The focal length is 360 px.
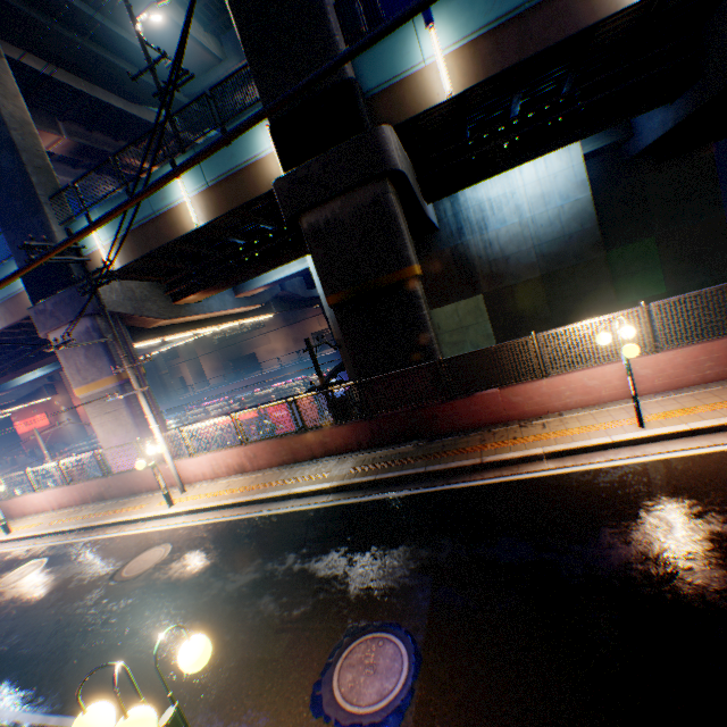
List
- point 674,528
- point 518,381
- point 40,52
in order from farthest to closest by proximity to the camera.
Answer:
point 40,52 → point 518,381 → point 674,528

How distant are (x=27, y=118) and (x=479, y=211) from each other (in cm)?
2113

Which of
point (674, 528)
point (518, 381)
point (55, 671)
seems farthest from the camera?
point (518, 381)

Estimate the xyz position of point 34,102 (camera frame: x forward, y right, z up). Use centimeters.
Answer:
(2444, -2211, 1753)

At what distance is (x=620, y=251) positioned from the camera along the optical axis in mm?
19609

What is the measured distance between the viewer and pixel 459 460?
9055 mm

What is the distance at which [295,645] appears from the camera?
18.3 feet

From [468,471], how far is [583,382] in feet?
12.6

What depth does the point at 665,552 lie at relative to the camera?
506 centimetres

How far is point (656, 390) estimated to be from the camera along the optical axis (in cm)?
897

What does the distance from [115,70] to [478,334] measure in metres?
27.7

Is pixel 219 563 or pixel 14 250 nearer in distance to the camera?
pixel 219 563

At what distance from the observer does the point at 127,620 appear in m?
7.58

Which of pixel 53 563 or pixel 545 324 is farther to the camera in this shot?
pixel 545 324

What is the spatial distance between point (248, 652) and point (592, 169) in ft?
79.6

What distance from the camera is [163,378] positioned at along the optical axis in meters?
56.3

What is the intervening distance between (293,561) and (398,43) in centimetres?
1423

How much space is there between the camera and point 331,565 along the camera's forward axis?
7152mm

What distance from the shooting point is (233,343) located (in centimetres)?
6438

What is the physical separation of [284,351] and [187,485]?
48515mm

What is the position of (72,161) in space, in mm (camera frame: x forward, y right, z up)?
(31844, -25525, 17663)

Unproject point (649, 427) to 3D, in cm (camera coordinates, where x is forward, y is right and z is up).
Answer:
(773, 607, -136)

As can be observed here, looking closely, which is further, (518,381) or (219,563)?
(518,381)
